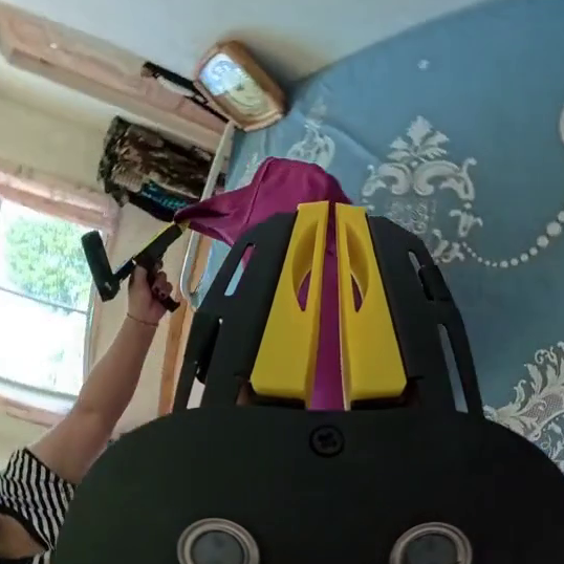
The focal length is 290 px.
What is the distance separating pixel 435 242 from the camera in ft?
1.442

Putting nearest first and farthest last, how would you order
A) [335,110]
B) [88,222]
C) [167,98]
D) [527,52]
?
1. [527,52]
2. [335,110]
3. [167,98]
4. [88,222]

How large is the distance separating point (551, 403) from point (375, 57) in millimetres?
832

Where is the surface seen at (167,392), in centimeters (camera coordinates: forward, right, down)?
(374.6, -153.3, 150.6)

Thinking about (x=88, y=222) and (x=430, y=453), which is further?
(x=88, y=222)

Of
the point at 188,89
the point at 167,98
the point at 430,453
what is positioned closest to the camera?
the point at 430,453

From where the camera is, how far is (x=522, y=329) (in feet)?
1.016

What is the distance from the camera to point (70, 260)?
315.9 cm

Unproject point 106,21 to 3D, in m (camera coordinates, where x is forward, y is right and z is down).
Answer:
(0.770, -0.774, -0.981)

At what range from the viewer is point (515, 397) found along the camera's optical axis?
0.305m

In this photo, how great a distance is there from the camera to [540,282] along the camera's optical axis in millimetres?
293

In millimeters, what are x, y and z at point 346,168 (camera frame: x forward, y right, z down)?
(649, 152, -268)

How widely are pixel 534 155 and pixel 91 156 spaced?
376.4cm

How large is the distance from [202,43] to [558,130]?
3.716 feet

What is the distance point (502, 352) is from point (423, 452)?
397 mm

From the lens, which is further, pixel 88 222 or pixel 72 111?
pixel 88 222

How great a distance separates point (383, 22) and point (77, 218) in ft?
11.437

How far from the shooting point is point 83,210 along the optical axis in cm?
290.2

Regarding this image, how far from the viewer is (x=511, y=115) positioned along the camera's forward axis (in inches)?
12.62

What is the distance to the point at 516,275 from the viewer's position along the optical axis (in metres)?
0.323

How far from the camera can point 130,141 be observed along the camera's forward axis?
7.176ft

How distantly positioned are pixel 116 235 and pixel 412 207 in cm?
347.7

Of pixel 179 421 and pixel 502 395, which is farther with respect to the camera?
pixel 502 395
